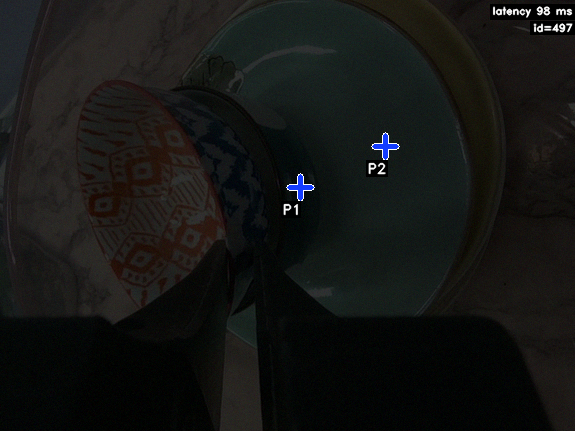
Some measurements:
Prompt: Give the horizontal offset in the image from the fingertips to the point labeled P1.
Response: 2.5 centimetres to the right

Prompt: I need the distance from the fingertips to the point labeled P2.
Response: 8.8 centimetres

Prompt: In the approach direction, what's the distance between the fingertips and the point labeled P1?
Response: 3.7 centimetres

